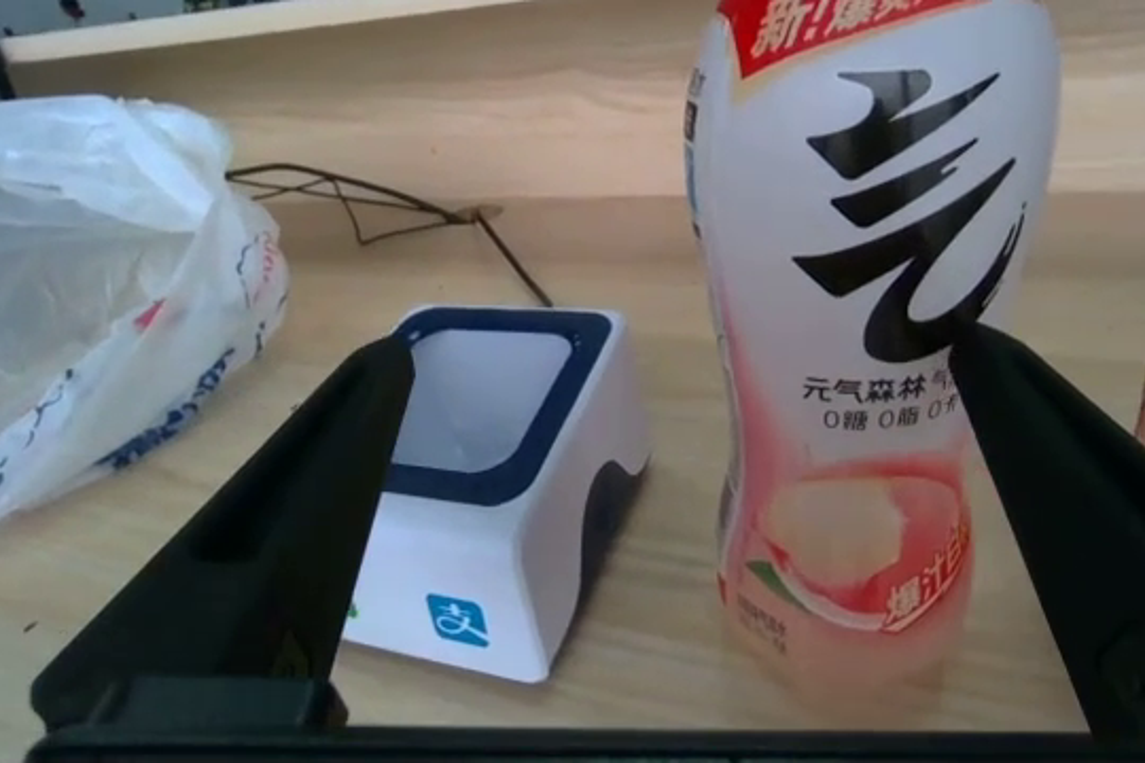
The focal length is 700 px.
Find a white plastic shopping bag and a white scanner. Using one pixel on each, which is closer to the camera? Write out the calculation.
White plastic shopping bag: at (94, 276), depth ≈ 47.2 cm
White scanner: at (495, 488), depth ≈ 18.6 cm
Comparison: 18.6 < 47.2
Closer: white scanner
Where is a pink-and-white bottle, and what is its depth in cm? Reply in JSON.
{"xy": [866, 318], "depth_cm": 11.7}
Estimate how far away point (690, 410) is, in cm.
30.4
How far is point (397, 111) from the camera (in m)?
0.583
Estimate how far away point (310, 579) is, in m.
0.081
